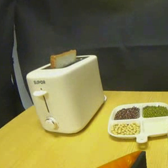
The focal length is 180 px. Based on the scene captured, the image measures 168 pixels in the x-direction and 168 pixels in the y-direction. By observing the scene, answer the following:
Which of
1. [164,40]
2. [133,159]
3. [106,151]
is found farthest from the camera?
[164,40]

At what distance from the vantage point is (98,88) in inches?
21.32

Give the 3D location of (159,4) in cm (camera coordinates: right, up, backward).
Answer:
(24.3, 33.8, -58.0)

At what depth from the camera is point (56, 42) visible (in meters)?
0.800

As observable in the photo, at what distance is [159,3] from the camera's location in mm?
579

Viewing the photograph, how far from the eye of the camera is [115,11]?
0.656 m

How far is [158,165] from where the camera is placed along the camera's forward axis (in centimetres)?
27.5

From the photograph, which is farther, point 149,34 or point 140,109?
point 149,34

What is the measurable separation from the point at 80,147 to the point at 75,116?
0.079m

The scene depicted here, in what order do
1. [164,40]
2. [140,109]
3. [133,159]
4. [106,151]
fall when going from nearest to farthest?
[133,159]
[106,151]
[140,109]
[164,40]

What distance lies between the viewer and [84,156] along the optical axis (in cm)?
35.9

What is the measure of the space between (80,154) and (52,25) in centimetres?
62.6

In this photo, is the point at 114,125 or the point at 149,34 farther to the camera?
the point at 149,34

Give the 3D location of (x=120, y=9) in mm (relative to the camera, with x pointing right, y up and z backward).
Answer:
(110, 322, -646)

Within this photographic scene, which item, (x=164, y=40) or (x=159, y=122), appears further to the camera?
(x=164, y=40)

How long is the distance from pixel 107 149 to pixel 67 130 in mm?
119

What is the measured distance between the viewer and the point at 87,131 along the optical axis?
1.450ft

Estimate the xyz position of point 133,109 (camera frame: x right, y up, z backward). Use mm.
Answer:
(131, -78, -473)

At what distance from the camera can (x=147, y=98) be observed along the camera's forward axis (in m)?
0.541

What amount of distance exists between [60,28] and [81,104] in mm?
470

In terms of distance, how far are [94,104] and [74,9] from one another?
471 millimetres

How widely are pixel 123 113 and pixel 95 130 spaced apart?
3.62 inches

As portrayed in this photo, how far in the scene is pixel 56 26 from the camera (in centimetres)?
78.1
